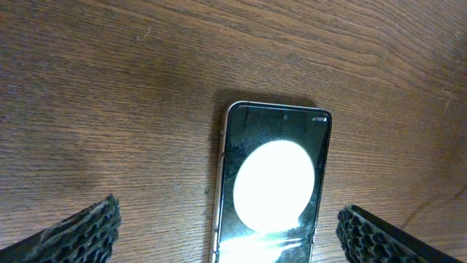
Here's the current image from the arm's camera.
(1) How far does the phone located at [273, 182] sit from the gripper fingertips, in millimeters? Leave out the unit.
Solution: 48
